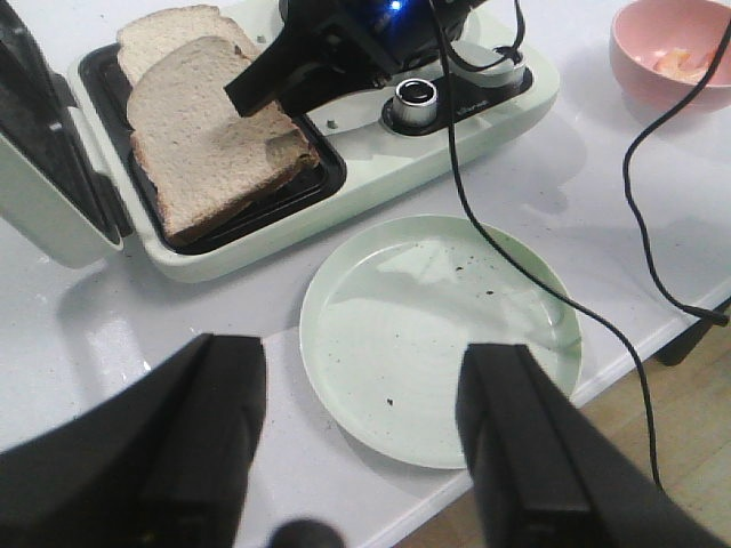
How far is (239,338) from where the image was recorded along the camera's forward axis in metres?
0.115

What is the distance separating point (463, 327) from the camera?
0.389 meters

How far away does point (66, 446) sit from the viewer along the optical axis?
73mm

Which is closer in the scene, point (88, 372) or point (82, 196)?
point (82, 196)

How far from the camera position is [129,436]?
75 millimetres

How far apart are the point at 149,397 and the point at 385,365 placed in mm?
297

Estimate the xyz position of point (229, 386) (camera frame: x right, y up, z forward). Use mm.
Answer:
(-24, -24, 97)

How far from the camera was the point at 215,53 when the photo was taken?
0.394m

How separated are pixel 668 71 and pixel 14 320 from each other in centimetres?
58.9

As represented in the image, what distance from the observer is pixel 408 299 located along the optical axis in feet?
1.319

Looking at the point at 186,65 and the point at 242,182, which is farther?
the point at 186,65

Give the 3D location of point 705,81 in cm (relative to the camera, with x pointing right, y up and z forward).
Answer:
(26.5, 13.1, 44.2)

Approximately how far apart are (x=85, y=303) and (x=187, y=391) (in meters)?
0.359

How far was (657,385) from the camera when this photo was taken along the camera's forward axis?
48.12 inches

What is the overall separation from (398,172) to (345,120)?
64 mm

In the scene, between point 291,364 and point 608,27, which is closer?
point 291,364

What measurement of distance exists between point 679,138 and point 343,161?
311 millimetres

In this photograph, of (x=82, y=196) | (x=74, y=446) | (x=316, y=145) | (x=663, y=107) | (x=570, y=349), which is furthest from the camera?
(x=663, y=107)

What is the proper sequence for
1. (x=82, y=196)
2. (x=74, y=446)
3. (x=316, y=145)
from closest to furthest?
(x=74, y=446) < (x=82, y=196) < (x=316, y=145)

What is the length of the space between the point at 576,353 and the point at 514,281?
0.066 meters

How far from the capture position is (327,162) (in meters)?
0.407

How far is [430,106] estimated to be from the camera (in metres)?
0.414

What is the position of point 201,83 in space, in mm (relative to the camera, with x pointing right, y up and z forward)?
(-113, 113, 386)
